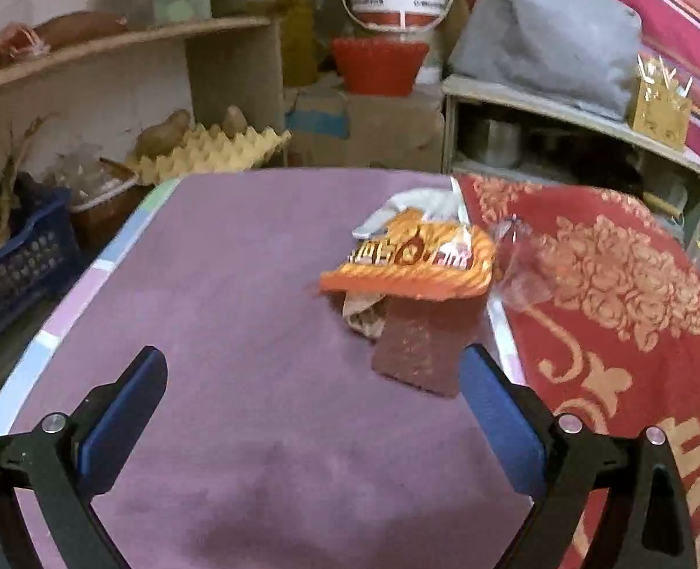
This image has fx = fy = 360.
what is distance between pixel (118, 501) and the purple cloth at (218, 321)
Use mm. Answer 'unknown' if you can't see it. 147
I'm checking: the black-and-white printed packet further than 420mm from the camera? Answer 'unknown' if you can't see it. unknown
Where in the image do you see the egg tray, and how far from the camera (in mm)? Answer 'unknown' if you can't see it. (207, 153), 623mm
